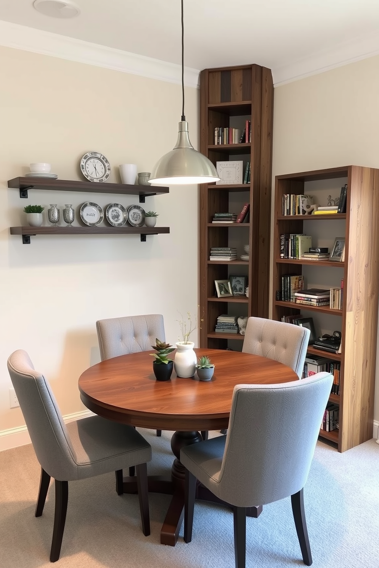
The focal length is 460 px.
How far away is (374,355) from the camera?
10.4 ft

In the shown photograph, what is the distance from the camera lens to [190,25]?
9.29ft

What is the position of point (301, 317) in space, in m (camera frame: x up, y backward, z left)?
(-0.26, -3.52, -0.87)

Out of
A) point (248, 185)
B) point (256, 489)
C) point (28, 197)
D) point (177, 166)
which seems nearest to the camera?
point (256, 489)

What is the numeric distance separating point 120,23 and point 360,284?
87.5 inches

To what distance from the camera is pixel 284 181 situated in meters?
3.38

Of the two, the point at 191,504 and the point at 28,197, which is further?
the point at 28,197

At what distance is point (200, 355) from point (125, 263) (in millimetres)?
1094

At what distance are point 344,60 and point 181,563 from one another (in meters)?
3.19

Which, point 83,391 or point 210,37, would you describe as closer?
point 83,391

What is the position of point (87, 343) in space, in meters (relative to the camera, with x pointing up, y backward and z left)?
(-0.44, -3.33, 0.74)

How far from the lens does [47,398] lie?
1817 mm

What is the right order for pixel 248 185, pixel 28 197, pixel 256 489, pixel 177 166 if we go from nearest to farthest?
pixel 256 489, pixel 177 166, pixel 28 197, pixel 248 185

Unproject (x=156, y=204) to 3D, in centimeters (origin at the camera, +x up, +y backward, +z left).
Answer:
(62, -357, 26)

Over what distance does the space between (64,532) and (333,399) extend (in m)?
1.83

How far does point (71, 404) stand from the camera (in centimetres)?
329

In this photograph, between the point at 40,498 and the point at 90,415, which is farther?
the point at 90,415

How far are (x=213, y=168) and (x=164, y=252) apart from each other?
5.18 ft

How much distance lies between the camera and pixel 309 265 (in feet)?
11.0

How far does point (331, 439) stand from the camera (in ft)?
10.0

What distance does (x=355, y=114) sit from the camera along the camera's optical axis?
313 centimetres

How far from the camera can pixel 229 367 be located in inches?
97.9

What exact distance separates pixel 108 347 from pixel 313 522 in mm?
1510
